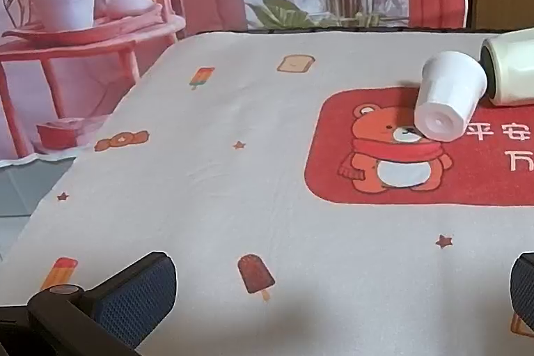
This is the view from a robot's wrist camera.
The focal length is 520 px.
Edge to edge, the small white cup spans 5.3 centimeters.
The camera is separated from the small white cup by 44.9 centimeters.
